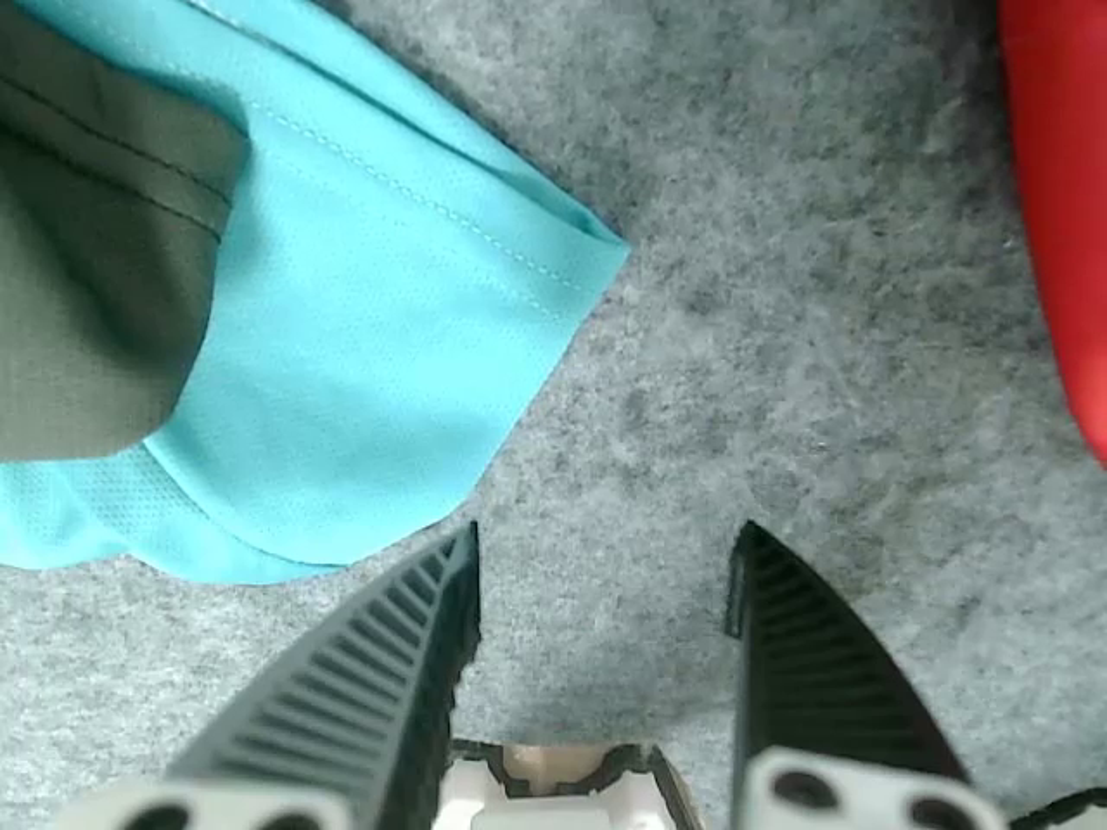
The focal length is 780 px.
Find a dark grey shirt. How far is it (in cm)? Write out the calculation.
Location: (95, 294)
Edge pixels: (123, 73), (123, 446)
Span in pixels = 446 - 73 = 373 px
Actual span ~ 6.0 cm
Distance from the camera = focal length * actual span / span in pixels = 780 * 6.0 / 373 = 12.5 cm
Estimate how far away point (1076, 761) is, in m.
0.270
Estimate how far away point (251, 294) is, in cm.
15.1
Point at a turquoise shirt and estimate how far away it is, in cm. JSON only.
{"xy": [348, 331], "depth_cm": 15.5}
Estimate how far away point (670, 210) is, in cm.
15.2
